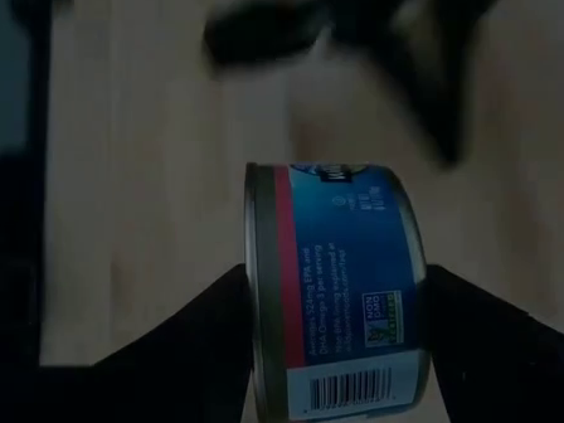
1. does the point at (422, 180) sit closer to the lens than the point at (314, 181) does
no
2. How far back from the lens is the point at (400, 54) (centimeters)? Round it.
17 cm
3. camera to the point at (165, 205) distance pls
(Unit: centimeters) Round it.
29 cm
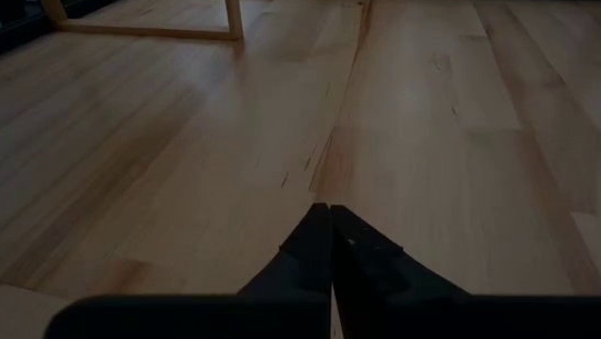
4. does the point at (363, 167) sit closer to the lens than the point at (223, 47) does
yes
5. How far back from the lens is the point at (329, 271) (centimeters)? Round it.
7 cm
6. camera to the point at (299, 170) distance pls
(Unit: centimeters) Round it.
23 cm
